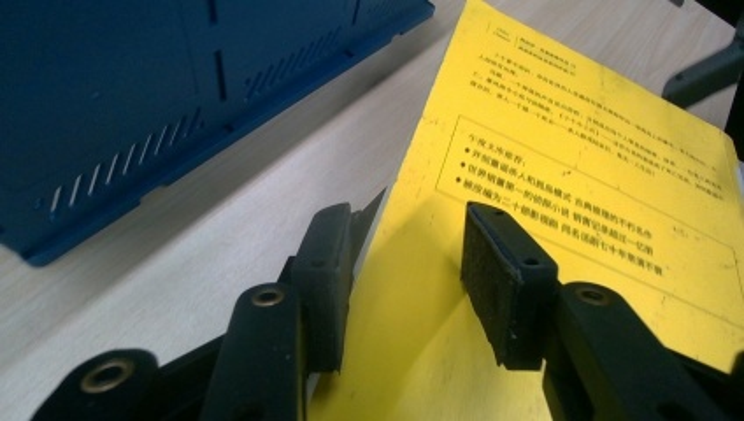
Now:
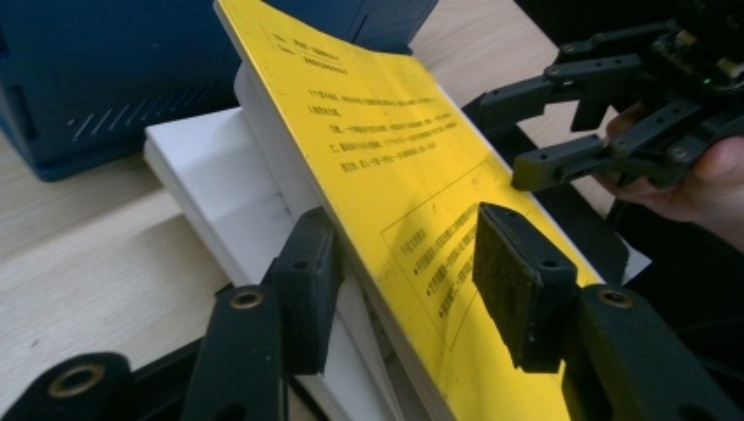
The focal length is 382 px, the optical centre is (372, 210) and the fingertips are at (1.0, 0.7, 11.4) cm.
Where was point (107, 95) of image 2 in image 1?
[67, 163]
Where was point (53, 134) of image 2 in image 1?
[22, 221]
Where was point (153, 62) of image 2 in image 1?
[106, 112]
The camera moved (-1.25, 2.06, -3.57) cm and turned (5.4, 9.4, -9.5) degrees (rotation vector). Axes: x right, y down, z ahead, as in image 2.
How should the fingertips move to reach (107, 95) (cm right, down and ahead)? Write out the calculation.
Match in image 1: (67, 163)
Lens distortion: small
Without the rotation = (67, 163) rotated by (-5.4, -9.4, 9.5) degrees = (-34, 132)
Disparity in x = -34 - 107 = -141 px
Pixels from centre = -34 - 372 = -406 px
Depth = (focal length * move right - pixels from centre * move ahead) / disparity = (382 * (-1.25) - (-406) * (-3.57)) / (-141) = (-477.5 - 1449.42) / (-141) = -1926.92 / (-141) = 13.7 cm
Right of the camera = (x - centre x) * depth / focal length = (107 - 372) * 13.7 / 382 = -9.5 cm
Down from the camera = (y - centre y) * depth / focal length = (95 - 210) * 13.7 / 382 = -4.1 cm
Offset = (right, down, depth) - fingertips = (-9.5, -4.1, 13.7) - (1.0, 0.7, 11.4) = (-10.5, -4.8, 2.3) cm
Between the fingers? no
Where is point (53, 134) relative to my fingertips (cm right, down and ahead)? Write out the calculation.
Match in image 1: (22, 221)
Lens distortion: small
Without the rotation = (22, 221) rotated by (-5.4, -9.4, 9.5) degrees = (-114, 187)
Disparity in x = -114 - 53 = -167 px
Pixels from centre = -114 - 372 = -486 px
Depth = (focal length * move right - pixels from centre * move ahead) / disparity = (382 * (-1.25) - (-486) * (-3.57)) / (-167) = (-477.5 - 1735.02) / (-167) = -2212.52 / (-167) = 13.2 cm
Right of the camera = (x - centre x) * depth / focal length = (53 - 372) * 13.2 / 382 = -11.0 cm
Down from the camera = (y - centre y) * depth / focal length = (134 - 210) * 13.2 / 382 = -2.6 cm
Offset = (right, down, depth) - fingertips = (-11.0, -2.6, 13.2) - (1.0, 0.7, 11.4) = (-12.0, -3.3, 1.8) cm
Between the fingers? no
